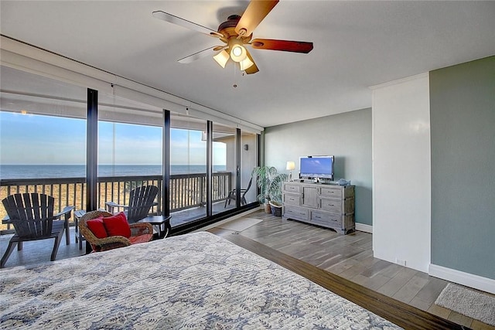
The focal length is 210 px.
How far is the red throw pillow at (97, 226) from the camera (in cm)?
223.2
